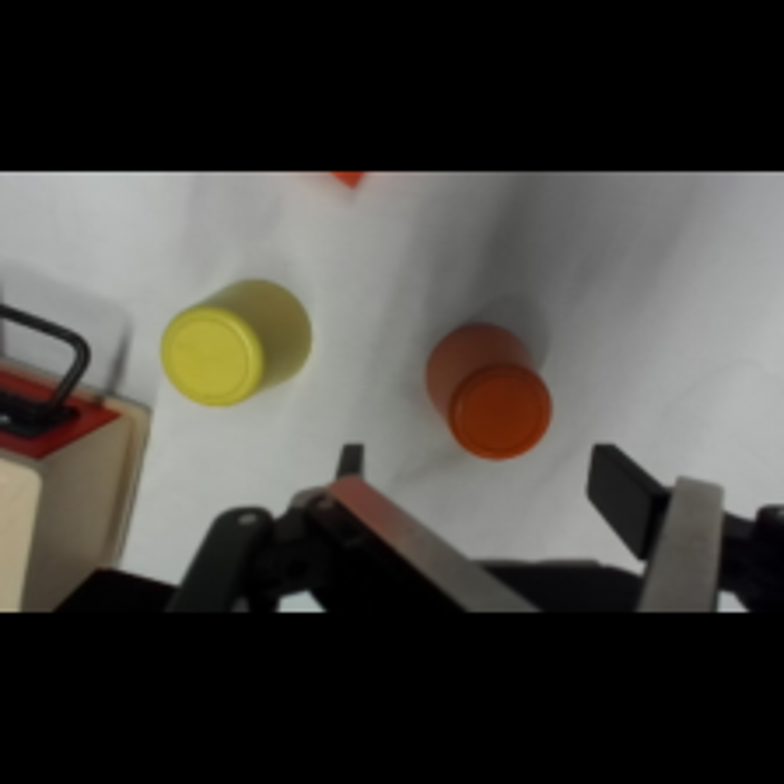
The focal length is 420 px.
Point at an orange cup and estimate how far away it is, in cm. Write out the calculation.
Position in the image: (491, 397)
Opposite edges: (446, 416), (535, 368)
Size in the image = sqrt((535 - 446)**2 + (416 - 368)**2) = 101 px
True size ~ 5.5 cm
Depth = focal length * true size / size in the image = 420 * 5.5 / 101 = 22.9 cm
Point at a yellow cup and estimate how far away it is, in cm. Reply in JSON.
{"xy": [250, 337], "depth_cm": 22.9}
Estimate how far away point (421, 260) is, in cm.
29.1
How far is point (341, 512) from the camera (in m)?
0.104
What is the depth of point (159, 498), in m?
0.350
